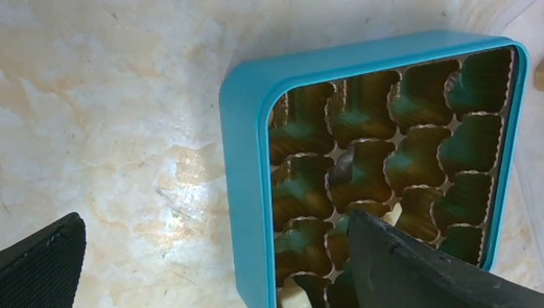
Tell me if the teal box at pixel <247, 185> is beyond 56 cm from the camera. no
Estimate how far from the lens the spot at pixel <209, 39> is. Answer in centimeters. 26 cm
What distance is there between the spot at pixel <515, 94> and the teal box at pixel <247, 185> in centimeters? 18 cm
I need to know which is nearer the camera, the spot at pixel <338, 30> or the spot at pixel <165, 14>. the spot at pixel <165, 14>
Hey, which is nearer the camera, the spot at pixel <515, 94> or the spot at pixel <360, 250>? the spot at pixel <360, 250>
